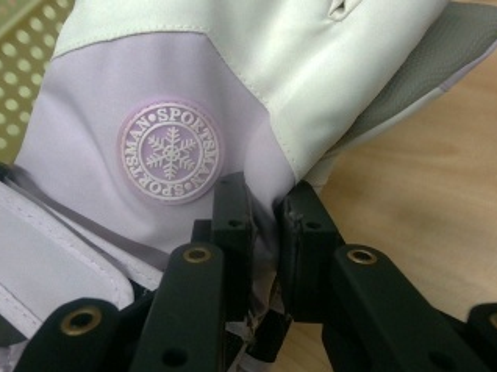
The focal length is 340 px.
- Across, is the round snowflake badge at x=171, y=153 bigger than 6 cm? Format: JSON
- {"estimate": false}
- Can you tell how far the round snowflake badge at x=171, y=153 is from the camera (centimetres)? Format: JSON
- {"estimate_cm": 10}
